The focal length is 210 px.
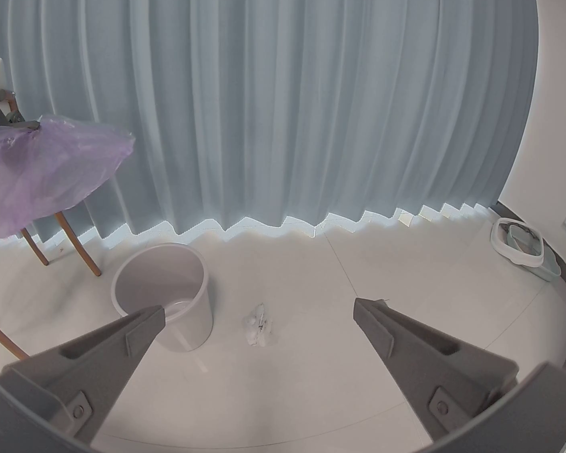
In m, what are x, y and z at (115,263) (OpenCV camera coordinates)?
(-0.671, 0.166, 0.681)

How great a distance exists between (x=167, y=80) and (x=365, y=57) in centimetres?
66.8

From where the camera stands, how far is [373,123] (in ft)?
2.35

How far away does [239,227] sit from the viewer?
36.68 inches

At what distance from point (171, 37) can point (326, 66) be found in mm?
500

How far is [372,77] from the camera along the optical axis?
607mm

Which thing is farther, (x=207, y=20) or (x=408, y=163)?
(x=408, y=163)

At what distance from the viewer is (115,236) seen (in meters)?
0.79

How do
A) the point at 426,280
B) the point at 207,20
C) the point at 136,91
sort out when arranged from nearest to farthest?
the point at 207,20, the point at 136,91, the point at 426,280

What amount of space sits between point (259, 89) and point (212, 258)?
0.64 m

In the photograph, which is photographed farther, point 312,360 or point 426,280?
point 426,280

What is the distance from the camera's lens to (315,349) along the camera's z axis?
0.54m

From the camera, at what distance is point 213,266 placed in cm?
74.7

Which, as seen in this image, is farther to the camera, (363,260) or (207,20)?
(363,260)

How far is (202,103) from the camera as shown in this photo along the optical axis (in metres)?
0.59

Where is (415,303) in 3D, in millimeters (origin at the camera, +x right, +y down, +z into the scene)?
(475, 280, 662)

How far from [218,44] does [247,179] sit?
0.50 meters

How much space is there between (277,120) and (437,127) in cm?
70.8

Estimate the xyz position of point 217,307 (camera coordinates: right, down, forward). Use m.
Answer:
(-0.202, 0.261, 0.619)

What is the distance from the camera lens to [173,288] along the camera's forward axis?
56.8 centimetres

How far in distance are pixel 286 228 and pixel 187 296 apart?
0.52 m

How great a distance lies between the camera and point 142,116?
1.869ft

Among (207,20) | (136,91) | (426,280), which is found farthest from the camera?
(426,280)
